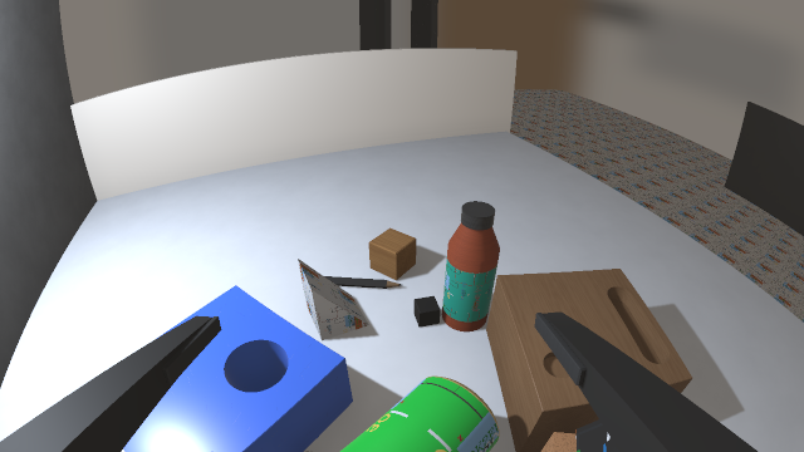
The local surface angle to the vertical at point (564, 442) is 90 deg.
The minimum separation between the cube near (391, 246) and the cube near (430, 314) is 58 millimeters.
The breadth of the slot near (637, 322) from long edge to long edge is 29 millimeters.
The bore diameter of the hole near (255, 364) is 53 millimeters.
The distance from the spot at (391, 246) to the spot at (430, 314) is 99 millimeters.
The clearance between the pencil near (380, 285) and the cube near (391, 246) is 9 millimeters.
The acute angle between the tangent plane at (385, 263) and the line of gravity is 0 deg.
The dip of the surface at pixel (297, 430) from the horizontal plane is 90 deg.
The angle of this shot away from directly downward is 59 deg.
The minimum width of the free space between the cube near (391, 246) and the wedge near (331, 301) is 51 millimeters.
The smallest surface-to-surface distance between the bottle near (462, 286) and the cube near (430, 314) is 6 millimeters.
